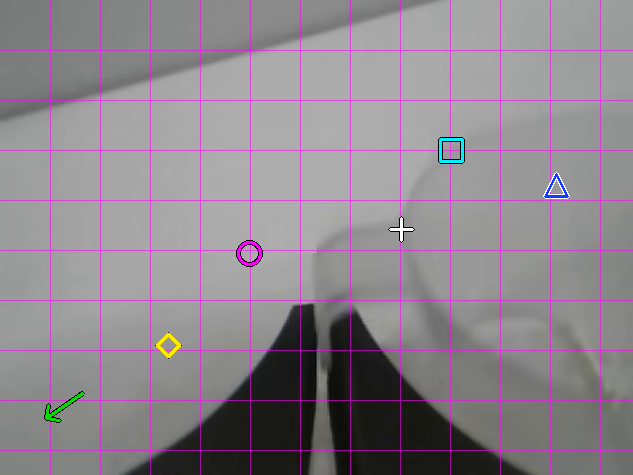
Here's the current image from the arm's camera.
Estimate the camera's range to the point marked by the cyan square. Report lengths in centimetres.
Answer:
22.6 cm
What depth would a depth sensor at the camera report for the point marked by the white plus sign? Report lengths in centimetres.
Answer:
19.7 cm
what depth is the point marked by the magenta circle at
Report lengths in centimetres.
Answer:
19.0 cm
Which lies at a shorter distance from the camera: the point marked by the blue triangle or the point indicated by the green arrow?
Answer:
the point indicated by the green arrow
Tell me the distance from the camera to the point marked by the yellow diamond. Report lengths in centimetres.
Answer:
16.3 cm
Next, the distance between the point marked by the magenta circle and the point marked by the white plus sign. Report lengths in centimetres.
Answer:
5.9 cm
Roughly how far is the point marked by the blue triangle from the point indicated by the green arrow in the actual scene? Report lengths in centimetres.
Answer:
19.6 cm
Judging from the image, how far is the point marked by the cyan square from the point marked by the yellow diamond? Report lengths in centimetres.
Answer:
14.2 cm
